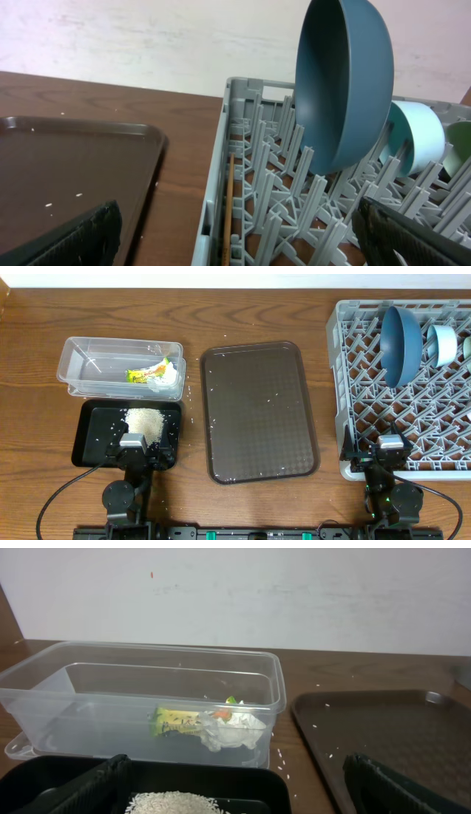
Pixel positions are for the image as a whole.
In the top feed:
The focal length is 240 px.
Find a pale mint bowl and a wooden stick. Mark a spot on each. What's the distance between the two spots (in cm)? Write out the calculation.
Pale mint bowl: at (416, 140), depth ≈ 31.3 cm
Wooden stick: at (229, 199), depth ≈ 29.7 cm
Gap in the image plane ≈ 25.8 cm
Depth gap = 31.3 - 29.7 = 1.6 cm
Straight-line distance = √(gap in the image plane² + depth gap²) = √(25.8² + 1.6²) = 25.8 cm
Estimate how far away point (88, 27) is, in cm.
55.2
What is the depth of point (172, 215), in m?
0.30
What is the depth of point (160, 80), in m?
0.61
